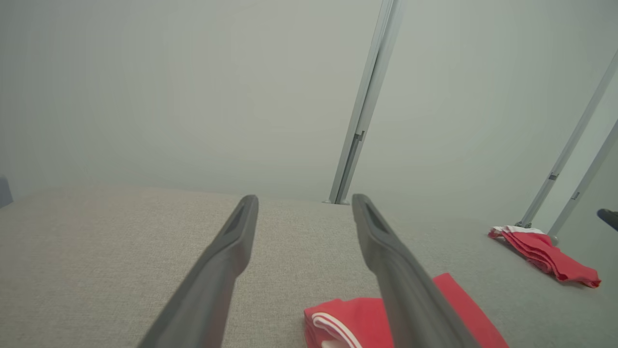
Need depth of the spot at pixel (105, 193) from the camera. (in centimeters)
Depth: 38 cm.
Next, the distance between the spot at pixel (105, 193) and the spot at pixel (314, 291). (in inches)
15 in or so.
